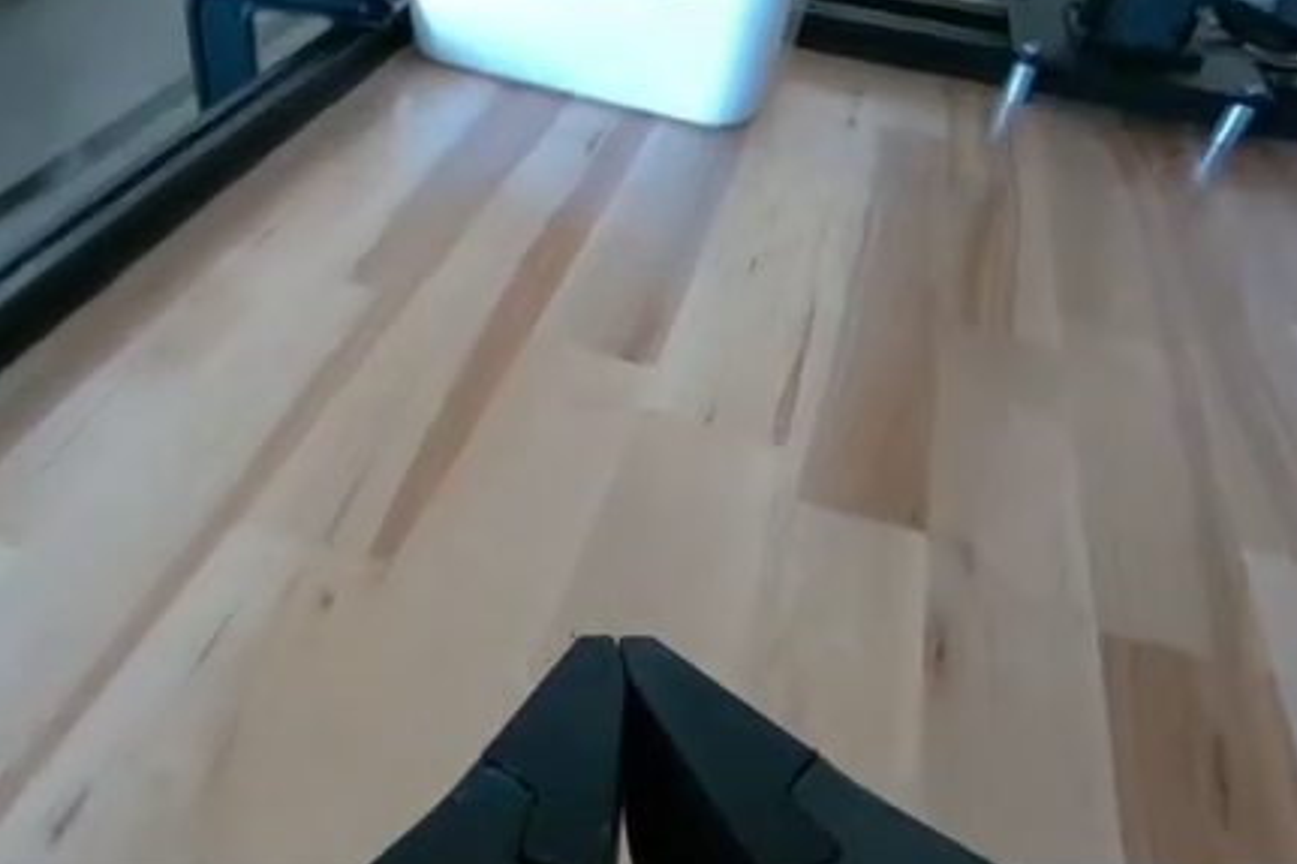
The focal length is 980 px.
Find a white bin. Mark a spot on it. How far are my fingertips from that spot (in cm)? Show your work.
Where the fingertips would meet: pixel (623, 685), depth ~ 11.0 cm
White bin: pixel (651, 37), depth ~ 42.8 cm
Forward = object depth - fingertip depth = 42.8 - 11.0 = 31.8 cm
Right of the fingertips ~ 4.2 cm
Down from the fingertips ~ -22.9 cm
Total distance = sqrt(forward**2 + right**2 + down**2) = sqrt(31.8**2 + 4.2**2 + (-22.9)**2) = 39.4 cm
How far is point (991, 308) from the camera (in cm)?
36.7
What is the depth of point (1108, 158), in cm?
47.3
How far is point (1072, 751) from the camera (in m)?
0.228
